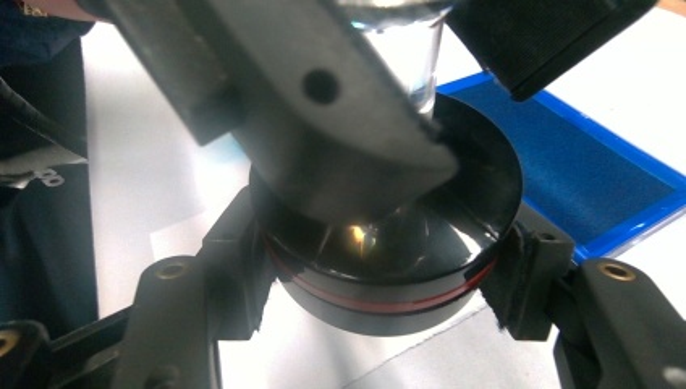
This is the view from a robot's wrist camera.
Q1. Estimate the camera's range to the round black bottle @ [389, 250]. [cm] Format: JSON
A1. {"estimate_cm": 6.6}

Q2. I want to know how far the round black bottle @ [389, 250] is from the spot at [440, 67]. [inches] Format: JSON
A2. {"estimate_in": 9.3}

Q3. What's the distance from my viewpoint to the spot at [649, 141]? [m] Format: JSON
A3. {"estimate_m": 0.211}

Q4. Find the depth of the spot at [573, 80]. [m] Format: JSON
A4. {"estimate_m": 0.256}

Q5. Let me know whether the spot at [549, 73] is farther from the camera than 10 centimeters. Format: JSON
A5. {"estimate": false}

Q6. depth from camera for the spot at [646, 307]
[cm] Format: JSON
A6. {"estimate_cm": 5.6}

